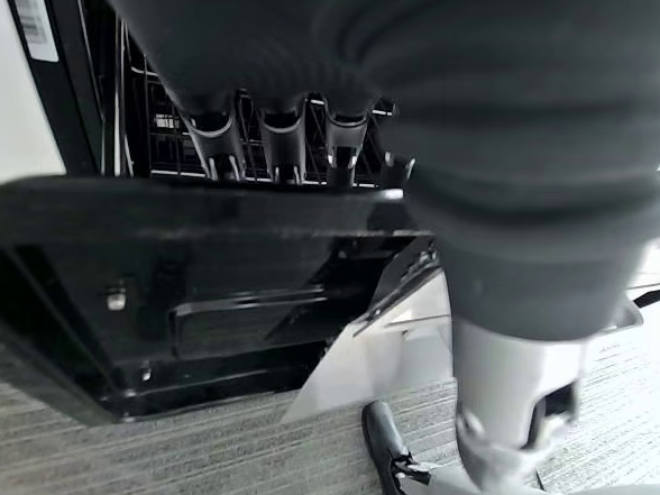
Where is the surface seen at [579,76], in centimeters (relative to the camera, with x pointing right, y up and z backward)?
(3.1, 2.1, -4.5)

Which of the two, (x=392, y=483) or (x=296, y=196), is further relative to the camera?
(x=392, y=483)

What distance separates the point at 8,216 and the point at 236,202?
0.183 ft

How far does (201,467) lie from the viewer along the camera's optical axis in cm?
59.9

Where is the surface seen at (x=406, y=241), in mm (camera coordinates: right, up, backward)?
(30, 2, -137)

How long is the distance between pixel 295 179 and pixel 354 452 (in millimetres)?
709

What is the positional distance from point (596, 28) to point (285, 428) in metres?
0.754

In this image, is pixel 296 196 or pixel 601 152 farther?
pixel 296 196

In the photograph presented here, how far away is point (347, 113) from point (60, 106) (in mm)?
275

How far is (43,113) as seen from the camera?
0.284m

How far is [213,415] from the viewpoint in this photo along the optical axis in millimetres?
650

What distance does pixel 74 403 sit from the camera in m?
0.195

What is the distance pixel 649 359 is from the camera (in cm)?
110.6

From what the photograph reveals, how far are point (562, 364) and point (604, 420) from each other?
1.176 metres

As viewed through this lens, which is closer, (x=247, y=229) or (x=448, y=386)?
(x=247, y=229)

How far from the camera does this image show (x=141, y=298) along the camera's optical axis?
0.456ft

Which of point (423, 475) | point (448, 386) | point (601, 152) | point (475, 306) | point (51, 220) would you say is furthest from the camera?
point (448, 386)

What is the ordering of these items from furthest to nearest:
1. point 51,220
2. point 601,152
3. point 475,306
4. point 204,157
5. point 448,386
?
point 448,386, point 204,157, point 51,220, point 475,306, point 601,152

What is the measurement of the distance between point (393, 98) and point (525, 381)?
65 millimetres

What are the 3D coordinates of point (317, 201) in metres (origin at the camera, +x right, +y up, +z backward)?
(-0.004, 0.014, -0.111)

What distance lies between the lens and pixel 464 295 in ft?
0.235

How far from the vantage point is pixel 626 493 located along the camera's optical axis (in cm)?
25.5

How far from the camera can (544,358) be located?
7.0 cm
